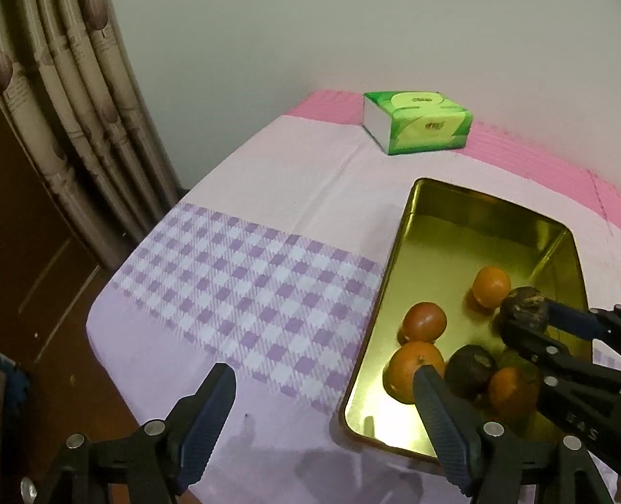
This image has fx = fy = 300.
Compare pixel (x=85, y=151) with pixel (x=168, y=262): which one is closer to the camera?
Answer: pixel (x=168, y=262)
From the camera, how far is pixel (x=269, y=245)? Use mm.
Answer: 290
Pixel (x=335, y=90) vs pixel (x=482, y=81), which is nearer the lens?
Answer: pixel (x=482, y=81)
